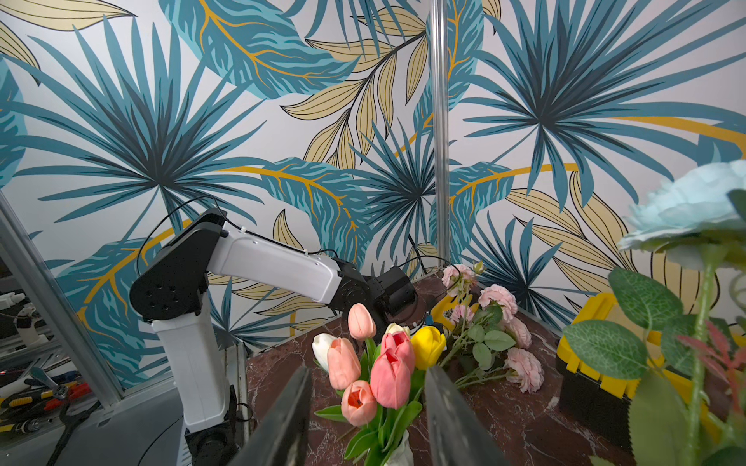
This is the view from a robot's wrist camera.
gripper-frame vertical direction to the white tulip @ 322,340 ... down
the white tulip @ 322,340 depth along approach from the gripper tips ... 157mm
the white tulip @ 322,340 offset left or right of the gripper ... 53mm to the left
